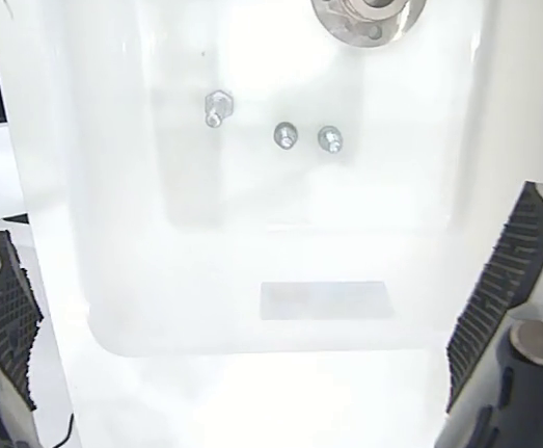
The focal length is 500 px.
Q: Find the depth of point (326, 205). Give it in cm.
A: It's 28.3 centimeters away.
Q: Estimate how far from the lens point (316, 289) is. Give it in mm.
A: Somewhere near 248 millimeters.
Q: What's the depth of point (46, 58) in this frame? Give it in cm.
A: Point (46, 58) sits about 16.5 centimeters away.
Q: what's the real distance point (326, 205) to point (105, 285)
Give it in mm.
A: roughly 127 millimeters
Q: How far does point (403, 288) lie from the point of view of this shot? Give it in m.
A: I'd say 0.307 meters.
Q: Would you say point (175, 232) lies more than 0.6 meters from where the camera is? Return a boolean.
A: false
